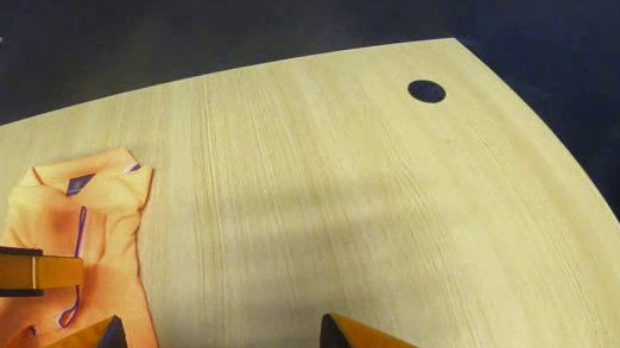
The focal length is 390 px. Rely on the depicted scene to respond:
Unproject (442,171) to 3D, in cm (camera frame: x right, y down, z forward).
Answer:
(14.2, -0.2, 38.7)

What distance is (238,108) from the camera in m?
0.49

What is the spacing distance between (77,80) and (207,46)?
212 mm

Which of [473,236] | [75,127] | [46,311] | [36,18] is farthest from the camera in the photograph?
[75,127]

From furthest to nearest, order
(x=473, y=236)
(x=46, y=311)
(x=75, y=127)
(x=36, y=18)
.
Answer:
(x=75, y=127)
(x=36, y=18)
(x=473, y=236)
(x=46, y=311)

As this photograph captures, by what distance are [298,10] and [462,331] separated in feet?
1.53

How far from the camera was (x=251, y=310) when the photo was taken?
28.5 centimetres

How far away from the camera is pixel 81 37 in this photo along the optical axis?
42.1 cm

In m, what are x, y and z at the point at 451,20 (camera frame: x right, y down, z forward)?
(0.245, -0.271, 0.543)

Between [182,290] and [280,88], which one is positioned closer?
[182,290]

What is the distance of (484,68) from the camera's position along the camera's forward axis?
52.2cm

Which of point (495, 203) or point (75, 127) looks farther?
point (75, 127)

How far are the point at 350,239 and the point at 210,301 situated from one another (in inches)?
5.32

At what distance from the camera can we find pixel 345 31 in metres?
0.53

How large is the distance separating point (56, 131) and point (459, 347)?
603 mm

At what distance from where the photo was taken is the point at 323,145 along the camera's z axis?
1.401 feet

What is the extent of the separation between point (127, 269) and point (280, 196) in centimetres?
16.8

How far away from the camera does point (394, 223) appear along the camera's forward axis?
0.34m

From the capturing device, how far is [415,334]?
265 millimetres

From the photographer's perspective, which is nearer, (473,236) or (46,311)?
(46,311)

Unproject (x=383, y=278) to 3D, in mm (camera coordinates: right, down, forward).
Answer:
(64, 97, 304)

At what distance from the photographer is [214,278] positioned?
1.014ft

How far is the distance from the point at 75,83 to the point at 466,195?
1.833 feet
